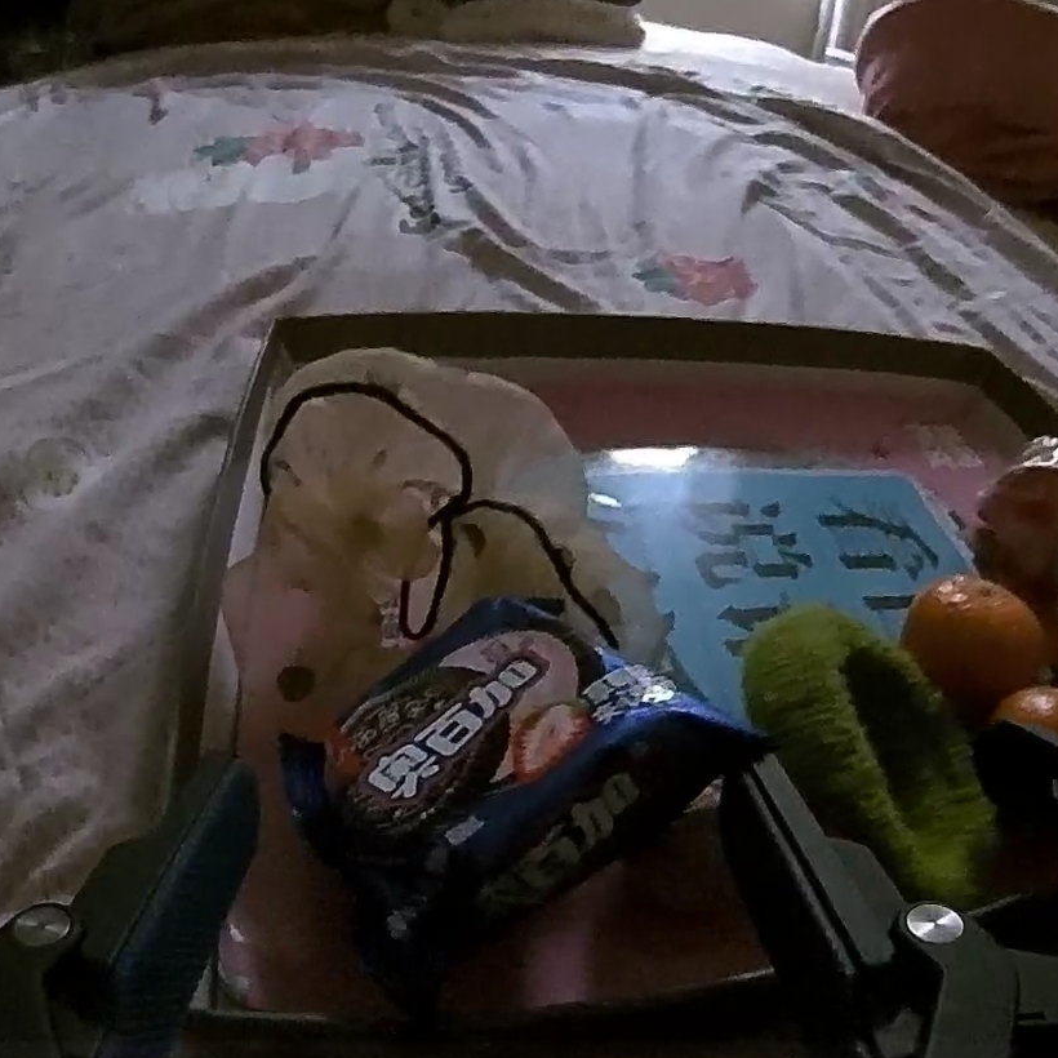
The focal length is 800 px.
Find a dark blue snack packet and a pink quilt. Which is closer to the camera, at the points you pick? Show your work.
Dark blue snack packet: at (520, 755), depth ≈ 12.2 cm
Pink quilt: at (986, 97), depth ≈ 61.2 cm
Comparison: 12.2 < 61.2
Answer: dark blue snack packet
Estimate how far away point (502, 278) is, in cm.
35.2
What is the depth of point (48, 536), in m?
0.209
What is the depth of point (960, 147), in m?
0.645
